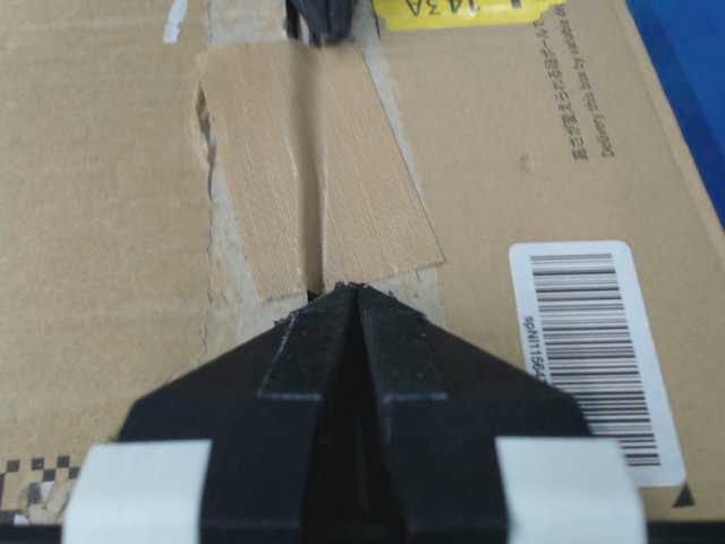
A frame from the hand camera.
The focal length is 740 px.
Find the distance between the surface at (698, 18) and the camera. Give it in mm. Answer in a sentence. The depth of the surface at (698, 18) is 375 millimeters.
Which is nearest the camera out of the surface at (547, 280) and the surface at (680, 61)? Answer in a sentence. Out of the surface at (547, 280) and the surface at (680, 61), closest to the camera is the surface at (547, 280).
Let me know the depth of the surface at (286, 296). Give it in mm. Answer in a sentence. The camera is separated from the surface at (286, 296) by 174 millimeters.
